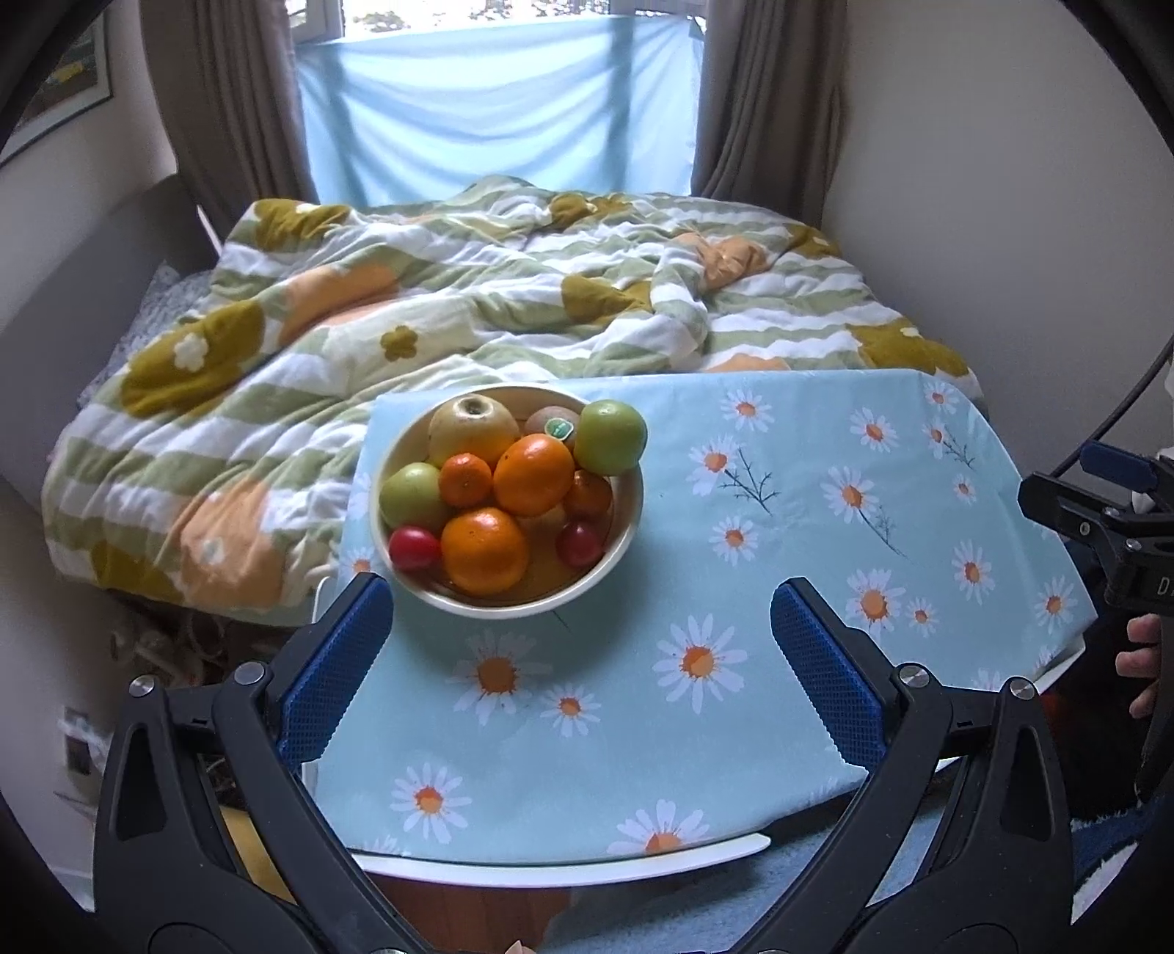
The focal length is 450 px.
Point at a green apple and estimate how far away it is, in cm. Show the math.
Location: (613, 432)
Opposite edges: (603, 475), (619, 401)
Apparent size = √((619 - 603)² + (475 - 401)²) = 76 px
Real size ≈ 5.2 cm
Distance from the camera = focal length · real size / apparent size = 450 · 5.2 / 76 = 30.8 cm
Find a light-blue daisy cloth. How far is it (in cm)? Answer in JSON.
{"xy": [637, 720], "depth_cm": 24.7}
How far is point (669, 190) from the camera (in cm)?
143.4
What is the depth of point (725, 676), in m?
0.264
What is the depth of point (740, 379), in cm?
44.3
